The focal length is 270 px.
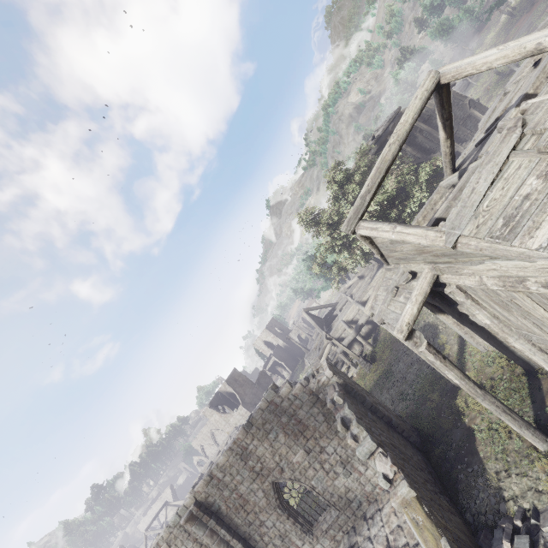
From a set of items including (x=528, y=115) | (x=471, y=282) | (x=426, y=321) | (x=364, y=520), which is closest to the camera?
(x=528, y=115)

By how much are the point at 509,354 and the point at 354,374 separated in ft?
51.2

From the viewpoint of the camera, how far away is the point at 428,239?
6211 millimetres

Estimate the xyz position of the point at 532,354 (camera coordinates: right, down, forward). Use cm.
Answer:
(749, 232, 795)

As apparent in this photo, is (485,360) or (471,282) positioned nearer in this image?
(471,282)

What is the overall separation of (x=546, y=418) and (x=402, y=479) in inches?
194

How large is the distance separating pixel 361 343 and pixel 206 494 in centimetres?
1789

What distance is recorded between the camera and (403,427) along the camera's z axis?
12531 mm

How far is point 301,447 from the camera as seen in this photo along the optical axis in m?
13.3

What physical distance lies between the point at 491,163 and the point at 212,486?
17252mm

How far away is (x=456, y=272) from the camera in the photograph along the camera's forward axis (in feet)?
23.7

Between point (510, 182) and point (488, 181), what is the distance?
1.22 ft

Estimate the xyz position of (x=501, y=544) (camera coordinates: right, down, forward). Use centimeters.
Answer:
(617, 734, 744)

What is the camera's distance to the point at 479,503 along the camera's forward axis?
29.6 feet

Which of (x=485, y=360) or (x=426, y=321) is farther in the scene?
(x=426, y=321)

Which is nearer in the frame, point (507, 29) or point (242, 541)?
point (242, 541)

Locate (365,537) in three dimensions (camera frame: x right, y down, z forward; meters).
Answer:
(4.01, 11.58, 12.05)

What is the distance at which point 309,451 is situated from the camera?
523 inches

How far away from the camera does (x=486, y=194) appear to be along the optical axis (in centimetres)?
546

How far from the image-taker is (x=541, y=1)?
38.6 m

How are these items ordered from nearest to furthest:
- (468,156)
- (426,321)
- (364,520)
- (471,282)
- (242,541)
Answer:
(471,282), (468,156), (364,520), (242,541), (426,321)

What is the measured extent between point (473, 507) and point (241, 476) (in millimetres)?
9791

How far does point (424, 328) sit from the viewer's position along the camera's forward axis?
60.8ft
